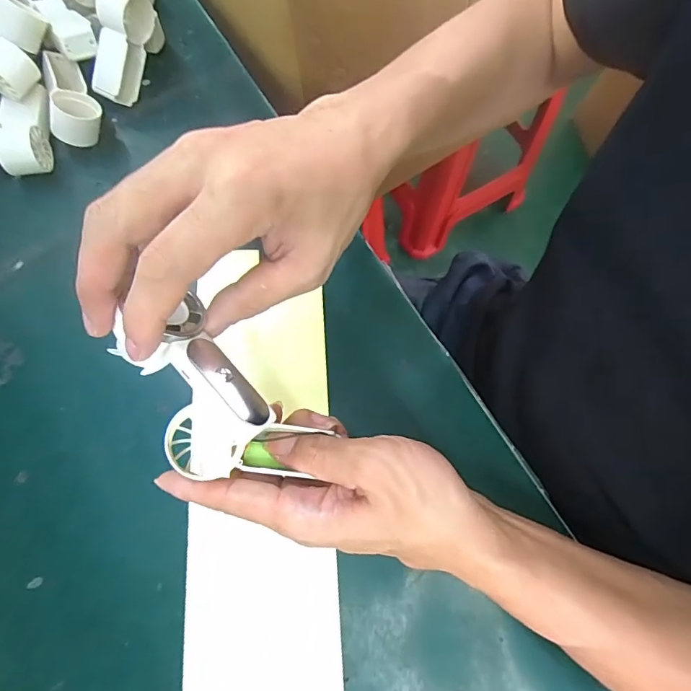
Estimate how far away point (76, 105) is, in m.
0.42
